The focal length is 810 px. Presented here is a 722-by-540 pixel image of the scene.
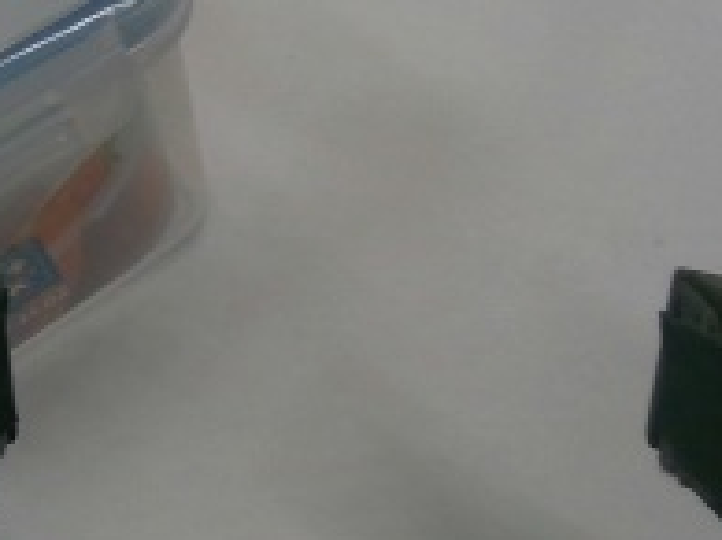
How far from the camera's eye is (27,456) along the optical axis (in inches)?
5.80

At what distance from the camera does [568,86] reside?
194mm

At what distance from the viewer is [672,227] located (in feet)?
0.579

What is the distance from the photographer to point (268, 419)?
153 millimetres

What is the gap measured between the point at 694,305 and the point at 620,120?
4.17 inches

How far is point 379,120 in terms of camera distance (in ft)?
0.618

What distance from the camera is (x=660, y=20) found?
0.204 meters

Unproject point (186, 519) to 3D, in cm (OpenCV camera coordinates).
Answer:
(-3.2, 4.5, 14.3)

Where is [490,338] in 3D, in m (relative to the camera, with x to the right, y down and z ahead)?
(0.025, 0.013, 0.163)

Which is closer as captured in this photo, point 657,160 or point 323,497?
point 323,497

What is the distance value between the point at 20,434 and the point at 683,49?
6.77 inches

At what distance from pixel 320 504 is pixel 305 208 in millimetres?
64

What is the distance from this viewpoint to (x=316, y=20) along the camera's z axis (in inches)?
8.03

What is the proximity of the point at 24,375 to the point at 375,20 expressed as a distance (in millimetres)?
120

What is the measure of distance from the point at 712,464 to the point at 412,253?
89 millimetres

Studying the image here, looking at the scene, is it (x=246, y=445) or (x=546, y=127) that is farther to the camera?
(x=546, y=127)

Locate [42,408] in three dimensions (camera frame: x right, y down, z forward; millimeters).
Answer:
(-63, 27, 152)

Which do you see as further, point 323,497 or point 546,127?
point 546,127

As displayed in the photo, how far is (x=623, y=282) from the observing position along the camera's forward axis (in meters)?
0.170

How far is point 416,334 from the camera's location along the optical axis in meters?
0.163

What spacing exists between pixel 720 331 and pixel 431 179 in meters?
0.099
